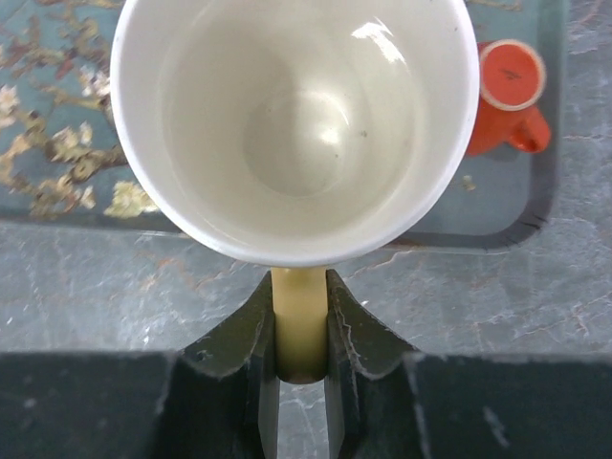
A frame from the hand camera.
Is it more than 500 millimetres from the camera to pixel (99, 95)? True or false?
False.
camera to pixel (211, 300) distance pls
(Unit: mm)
Looks like 264 millimetres.
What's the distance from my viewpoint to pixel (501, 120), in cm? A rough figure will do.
The depth is 22 centimetres.
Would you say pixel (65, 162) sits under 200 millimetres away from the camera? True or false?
False.
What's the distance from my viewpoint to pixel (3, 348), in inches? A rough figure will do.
Approximately 10 inches.
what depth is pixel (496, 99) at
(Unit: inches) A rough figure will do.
8 inches or so.
